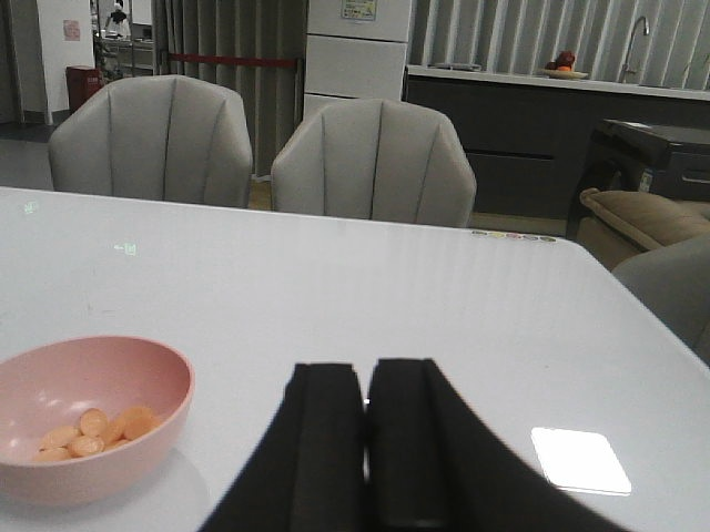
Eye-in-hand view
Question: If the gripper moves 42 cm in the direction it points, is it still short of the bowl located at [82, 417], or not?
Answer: no

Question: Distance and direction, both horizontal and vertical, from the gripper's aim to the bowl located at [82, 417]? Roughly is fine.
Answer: 19 cm to the left, then 16 cm down

